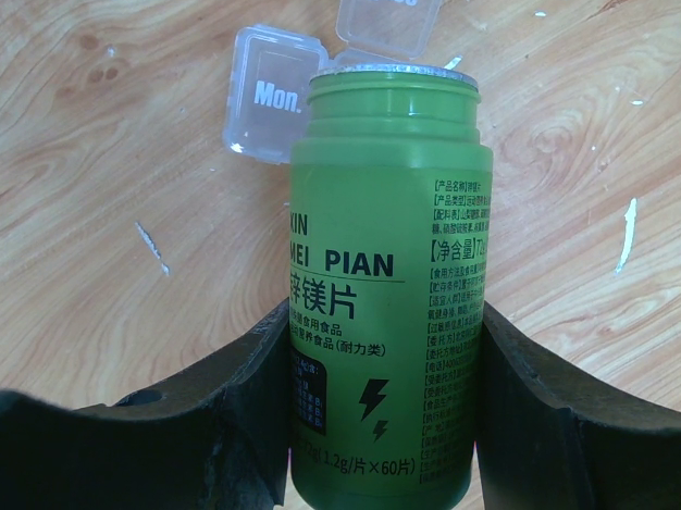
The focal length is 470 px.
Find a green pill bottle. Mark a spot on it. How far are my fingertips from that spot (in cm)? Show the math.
Where the fingertips would meet: pixel (386, 308), depth ~ 14.9 cm
Green pill bottle: pixel (391, 161), depth ~ 9.3 cm
Forward = object depth - fingertip depth = 9.3 - 14.9 = -5.6 cm
Right of the fingertips ~ 0.1 cm
Down from the fingertips ~ -3.6 cm
Total distance = sqrt(forward**2 + right**2 + down**2) = sqrt((-5.6)**2 + 0.1**2 + (-3.6)**2) = 6.7 cm
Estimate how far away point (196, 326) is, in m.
0.188
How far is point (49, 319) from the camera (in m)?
0.178
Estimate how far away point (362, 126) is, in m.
0.096
